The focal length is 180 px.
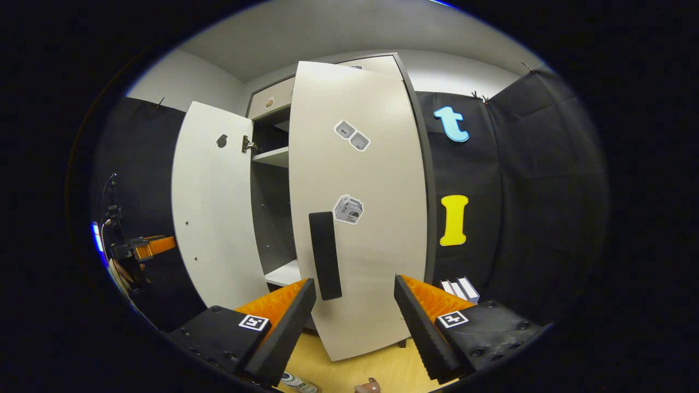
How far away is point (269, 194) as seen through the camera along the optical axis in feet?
1.849

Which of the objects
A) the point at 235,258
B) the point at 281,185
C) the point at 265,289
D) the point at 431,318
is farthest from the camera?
the point at 281,185

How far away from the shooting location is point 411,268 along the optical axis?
1.001 feet

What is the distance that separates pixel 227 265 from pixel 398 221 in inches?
17.78

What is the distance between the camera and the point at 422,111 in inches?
34.38

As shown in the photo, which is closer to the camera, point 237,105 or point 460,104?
point 460,104

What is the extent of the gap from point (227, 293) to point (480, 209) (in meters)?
1.209

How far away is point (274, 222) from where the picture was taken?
0.579m

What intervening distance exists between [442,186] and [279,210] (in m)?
0.821

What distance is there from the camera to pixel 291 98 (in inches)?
16.50

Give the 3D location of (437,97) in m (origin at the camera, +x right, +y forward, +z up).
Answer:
(0.570, 0.843, 0.769)

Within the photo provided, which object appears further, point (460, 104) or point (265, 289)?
point (460, 104)

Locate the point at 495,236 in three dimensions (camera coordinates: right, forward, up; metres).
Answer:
(0.877, 0.768, -0.242)

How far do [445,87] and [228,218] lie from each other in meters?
1.500

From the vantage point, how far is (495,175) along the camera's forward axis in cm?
76.0

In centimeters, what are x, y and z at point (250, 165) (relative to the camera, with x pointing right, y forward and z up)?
(-31.7, 48.0, 12.7)

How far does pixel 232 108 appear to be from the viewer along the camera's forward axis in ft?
3.476

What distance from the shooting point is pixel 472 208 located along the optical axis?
815 millimetres

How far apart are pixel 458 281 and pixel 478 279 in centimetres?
54.0

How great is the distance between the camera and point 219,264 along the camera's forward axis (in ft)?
1.080

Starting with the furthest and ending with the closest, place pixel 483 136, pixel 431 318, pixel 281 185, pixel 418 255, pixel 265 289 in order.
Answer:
pixel 483 136, pixel 281 185, pixel 265 289, pixel 418 255, pixel 431 318

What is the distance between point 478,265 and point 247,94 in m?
2.375

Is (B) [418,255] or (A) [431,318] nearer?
(A) [431,318]
